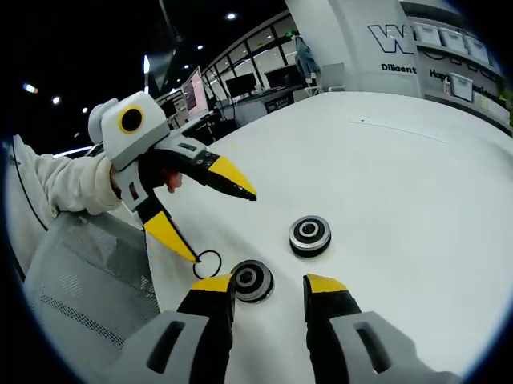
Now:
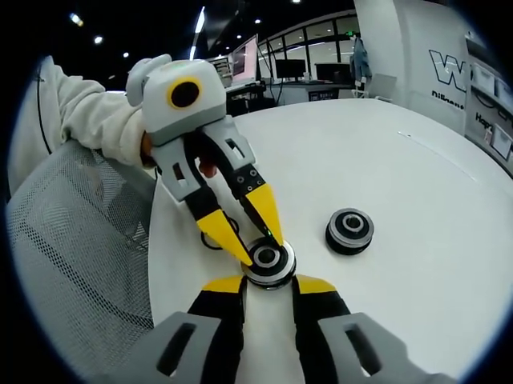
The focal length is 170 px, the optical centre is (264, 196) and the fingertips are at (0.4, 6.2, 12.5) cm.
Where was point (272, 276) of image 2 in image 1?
[253, 292]
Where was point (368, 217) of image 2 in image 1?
[322, 219]
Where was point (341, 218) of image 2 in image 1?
[297, 228]
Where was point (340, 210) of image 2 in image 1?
[296, 221]
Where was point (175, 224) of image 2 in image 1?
[174, 268]
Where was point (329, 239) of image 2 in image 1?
[293, 247]
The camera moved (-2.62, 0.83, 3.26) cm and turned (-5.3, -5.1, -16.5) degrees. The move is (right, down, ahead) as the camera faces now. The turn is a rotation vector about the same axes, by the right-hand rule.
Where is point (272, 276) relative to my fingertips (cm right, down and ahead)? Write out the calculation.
In image 1: (253, 292)
Lens distortion: too large to triangulate
Estimated depth: about 11.0 cm
Right of the camera: about 0.6 cm
Down from the camera: about 5.6 cm
Offset = (right, down, depth) - fingertips = (0.6, 5.6, 11.0) - (0.4, 6.2, 12.5) = (0.2, -0.6, -1.5) cm
Between the fingers? yes
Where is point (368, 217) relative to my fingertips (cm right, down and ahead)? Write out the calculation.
In image 1: (322, 219)
Lens distortion: too large to triangulate
Estimated depth: about 13.2 cm
Right of the camera: about 9.3 cm
Down from the camera: about 1.9 cm
Offset = (right, down, depth) - fingertips = (9.3, 1.9, 13.2) - (0.4, 6.2, 12.5) = (8.9, -4.3, 0.7) cm
Between the fingers? no
